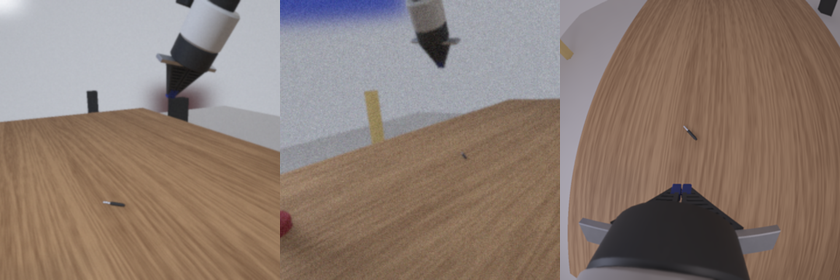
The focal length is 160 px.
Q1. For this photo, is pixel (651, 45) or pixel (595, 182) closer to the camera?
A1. pixel (595, 182)

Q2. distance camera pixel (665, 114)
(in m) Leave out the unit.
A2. 0.443

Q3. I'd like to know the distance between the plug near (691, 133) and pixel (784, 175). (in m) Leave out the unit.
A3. 0.255

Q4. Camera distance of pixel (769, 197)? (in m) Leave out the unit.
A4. 0.340

